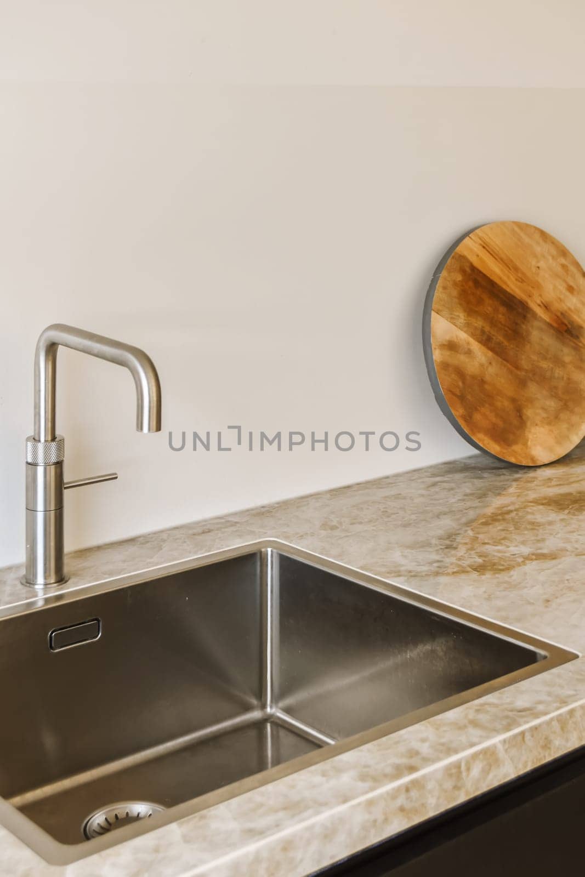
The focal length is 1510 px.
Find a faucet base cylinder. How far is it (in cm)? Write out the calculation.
Pixel: (45, 549)
Opposite edges: (44, 587), (45, 511)
Size in the image = √((45 − 44)² + (587 − 511)²) = 76 px
Physical size ≈ 8.5 cm
Depth = focal length × physical size / size in the image = 1510 × 8.5 / 76 = 168.9 cm
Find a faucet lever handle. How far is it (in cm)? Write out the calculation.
Pixel: (90, 480)
Opposite edges: (63, 486), (117, 474)
Size in the image = √((117 − 63)² + (486 − 474)²) = 55 px
Physical size ≈ 6.4 cm
Depth = focal length × physical size / size in the image = 1510 × 6.4 / 55 = 175.7 cm
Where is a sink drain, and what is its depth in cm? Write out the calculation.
Pixel: (118, 816)
Opposite edges: (83, 829), (159, 804)
Size in the image = √((159 − 83)² + (829 − 804)²) = 80 px
Physical size ≈ 8.4 cm
Depth = focal length × physical size / size in the image = 1510 × 8.4 / 80 = 158.6 cm
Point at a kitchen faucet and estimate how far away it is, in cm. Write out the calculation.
Pixel: (54, 444)
Opposite edges: (28, 583), (102, 336)
Size in the image = √((102 − 28)² + (583 − 336)²) = 258 px
Physical size ≈ 28.9 cm
Depth = focal length × physical size / size in the image = 1510 × 28.9 / 258 = 169.1 cm
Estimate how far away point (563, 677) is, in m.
1.50
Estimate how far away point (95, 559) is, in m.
1.81
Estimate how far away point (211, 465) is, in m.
1.98
